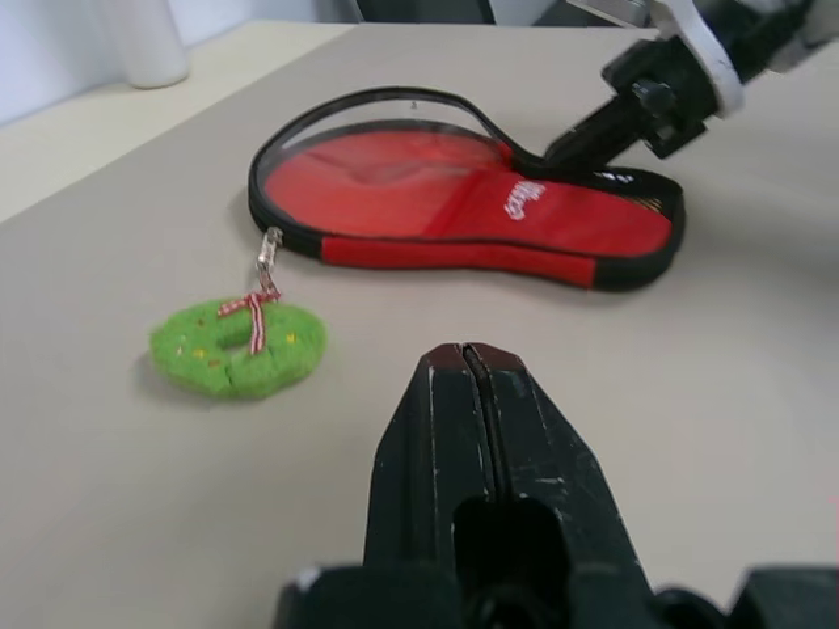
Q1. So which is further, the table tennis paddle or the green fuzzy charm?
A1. The table tennis paddle.

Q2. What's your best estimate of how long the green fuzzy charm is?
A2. 78 mm.

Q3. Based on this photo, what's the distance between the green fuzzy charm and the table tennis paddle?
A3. 154 mm.

